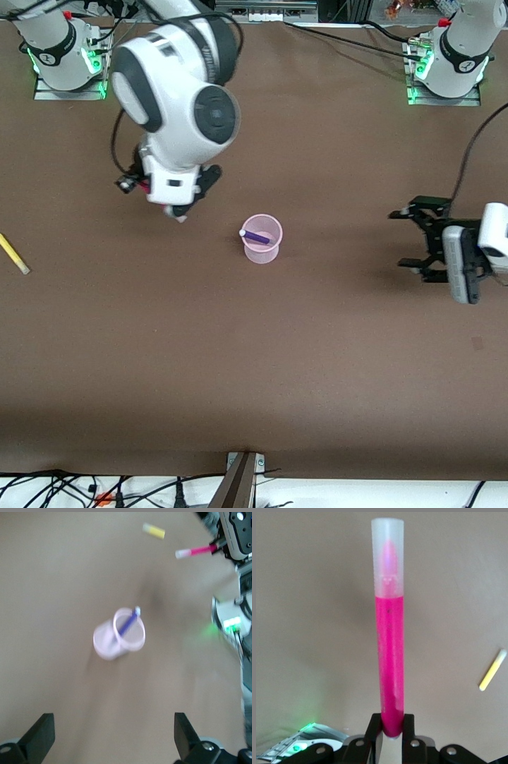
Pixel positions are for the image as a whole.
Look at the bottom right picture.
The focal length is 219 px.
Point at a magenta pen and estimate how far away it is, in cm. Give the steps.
Position in the image: (390, 653)
Edge pixels: (376, 627), (403, 627)
Apparent span = 403 − 376 = 27 px
Physical span ≈ 1.4 cm
Distance from the camera = focal length × physical span / apparent span = 219 × 1.4 / 27 = 11.4 cm
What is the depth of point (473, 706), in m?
0.648
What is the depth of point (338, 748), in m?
0.617
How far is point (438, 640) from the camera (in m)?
0.458
